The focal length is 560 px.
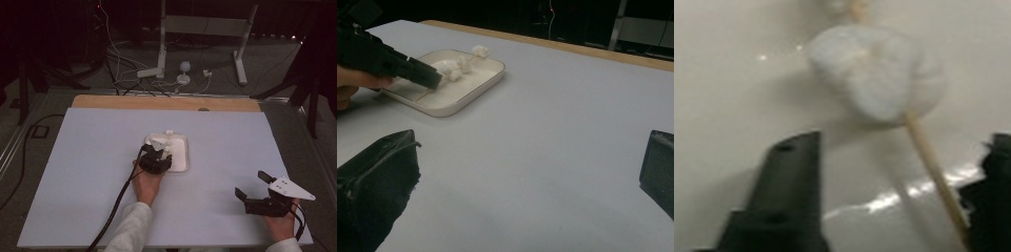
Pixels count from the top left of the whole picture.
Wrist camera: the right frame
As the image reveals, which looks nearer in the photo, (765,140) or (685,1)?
(765,140)

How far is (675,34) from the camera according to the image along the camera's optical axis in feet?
0.458

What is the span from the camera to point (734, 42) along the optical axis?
5.51 inches

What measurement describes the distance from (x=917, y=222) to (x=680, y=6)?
0.081 meters

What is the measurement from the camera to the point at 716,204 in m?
0.115

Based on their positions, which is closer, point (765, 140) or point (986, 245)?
point (986, 245)

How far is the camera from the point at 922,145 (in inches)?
4.55

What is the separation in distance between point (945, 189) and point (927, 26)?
0.052 m

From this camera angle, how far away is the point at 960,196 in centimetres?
9.8

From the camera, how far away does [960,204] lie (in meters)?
0.109

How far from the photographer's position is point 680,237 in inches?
4.33

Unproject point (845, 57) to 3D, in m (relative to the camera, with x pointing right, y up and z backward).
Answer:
(0.001, 0.013, -0.109)

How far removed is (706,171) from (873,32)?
4.6 centimetres

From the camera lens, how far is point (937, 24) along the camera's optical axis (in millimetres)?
149

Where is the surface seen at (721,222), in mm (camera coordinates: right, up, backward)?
(-24, -20, -113)

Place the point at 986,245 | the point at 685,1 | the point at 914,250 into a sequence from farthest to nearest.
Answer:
1. the point at 685,1
2. the point at 914,250
3. the point at 986,245
